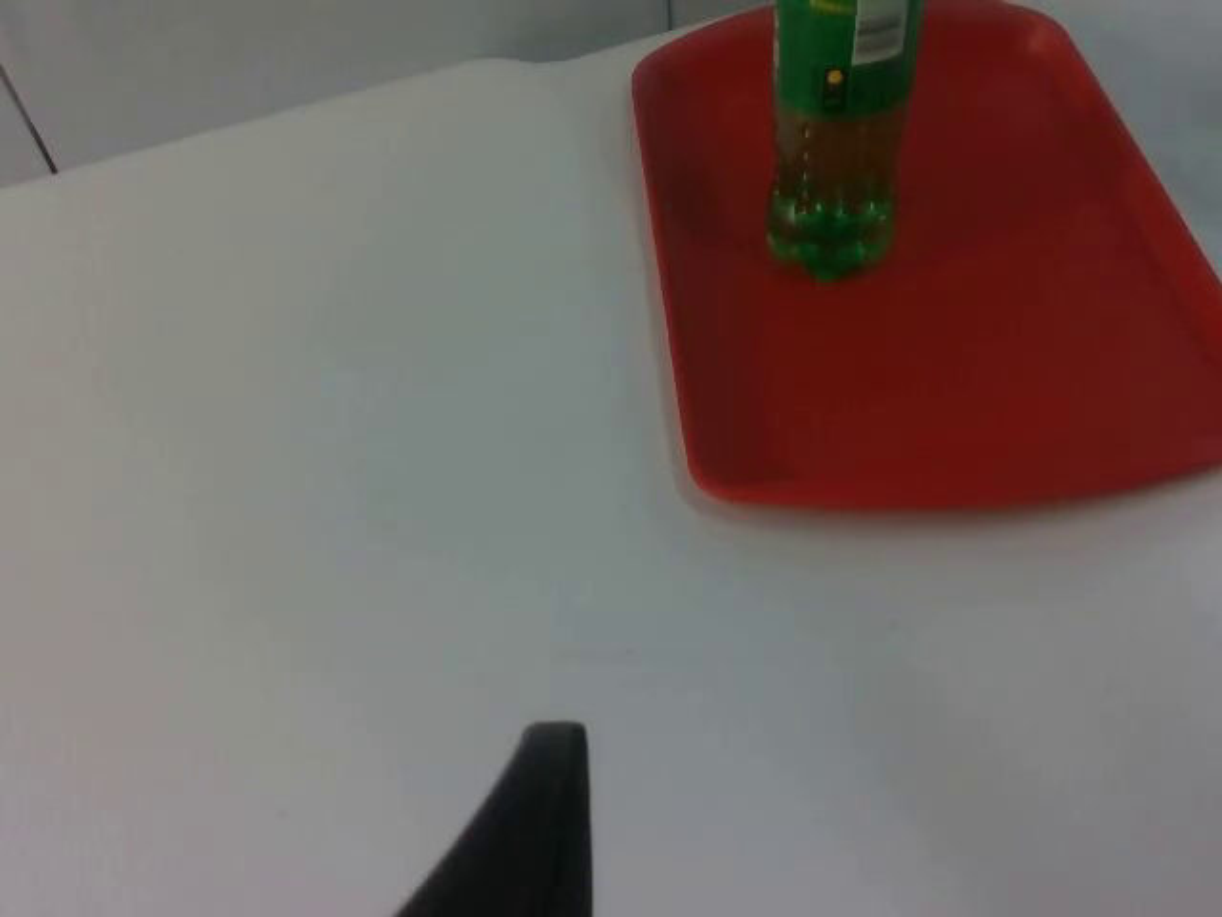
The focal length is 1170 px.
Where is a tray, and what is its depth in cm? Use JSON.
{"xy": [1028, 354], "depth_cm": 54.1}
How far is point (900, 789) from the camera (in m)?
0.413
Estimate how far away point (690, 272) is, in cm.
58.7
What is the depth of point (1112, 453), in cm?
48.8
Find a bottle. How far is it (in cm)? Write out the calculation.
Location: (846, 52)
Edges: (775, 137), (899, 141)
Size in the image = √((899 − 775)² + (141 − 137)²) = 124 px
Physical size ≈ 5.6 cm
Distance from the camera = focal length × physical size / size in the image = 1170 × 5.6 / 124 = 52.8 cm
